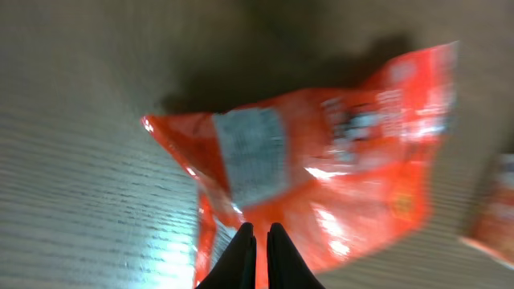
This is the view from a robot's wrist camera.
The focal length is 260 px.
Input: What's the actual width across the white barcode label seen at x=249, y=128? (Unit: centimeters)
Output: 3.1 centimeters
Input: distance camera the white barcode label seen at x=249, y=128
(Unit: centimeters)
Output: 12.6 centimeters
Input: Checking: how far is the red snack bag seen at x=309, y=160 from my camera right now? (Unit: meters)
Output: 0.130 meters
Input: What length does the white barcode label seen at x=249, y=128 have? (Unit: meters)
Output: 0.046 meters
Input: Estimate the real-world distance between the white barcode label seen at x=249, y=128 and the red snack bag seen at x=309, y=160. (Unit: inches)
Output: 1.3 inches
